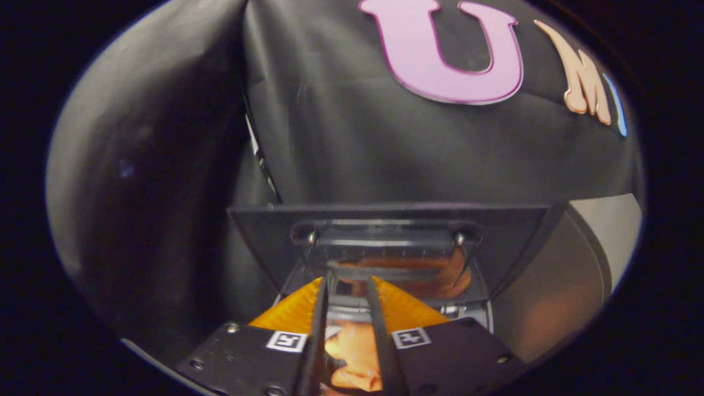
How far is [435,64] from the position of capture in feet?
0.856

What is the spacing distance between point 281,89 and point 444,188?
38.9cm

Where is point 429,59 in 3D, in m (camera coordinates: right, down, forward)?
(0.135, -0.277, 0.256)

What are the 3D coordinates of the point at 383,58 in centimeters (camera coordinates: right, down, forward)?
(5.6, -28.5, 27.9)

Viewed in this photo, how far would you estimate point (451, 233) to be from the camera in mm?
175

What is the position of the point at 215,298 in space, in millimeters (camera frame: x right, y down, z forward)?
(-255, 216, 272)

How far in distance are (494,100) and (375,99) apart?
0.228 metres

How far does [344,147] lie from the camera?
39.6 cm

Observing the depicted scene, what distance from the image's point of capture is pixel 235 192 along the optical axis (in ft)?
1.018

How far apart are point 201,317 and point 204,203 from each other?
24.7 cm

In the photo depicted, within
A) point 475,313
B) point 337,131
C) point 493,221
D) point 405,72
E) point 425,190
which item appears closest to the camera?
point 493,221

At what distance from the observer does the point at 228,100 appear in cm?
24.7

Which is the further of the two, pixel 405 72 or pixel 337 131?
pixel 337 131

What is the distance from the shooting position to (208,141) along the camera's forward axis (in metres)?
0.239

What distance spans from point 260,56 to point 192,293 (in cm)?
45.9

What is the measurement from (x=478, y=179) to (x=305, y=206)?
368 mm

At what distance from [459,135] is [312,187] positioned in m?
0.317

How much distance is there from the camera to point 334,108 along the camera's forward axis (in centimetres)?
34.9

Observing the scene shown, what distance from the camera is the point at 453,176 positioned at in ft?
1.281

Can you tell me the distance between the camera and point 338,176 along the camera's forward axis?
43.0 centimetres

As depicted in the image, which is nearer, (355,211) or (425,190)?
(355,211)

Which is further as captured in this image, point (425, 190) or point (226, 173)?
point (425, 190)

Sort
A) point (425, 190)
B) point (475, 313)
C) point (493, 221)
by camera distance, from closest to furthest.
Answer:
point (493, 221), point (475, 313), point (425, 190)
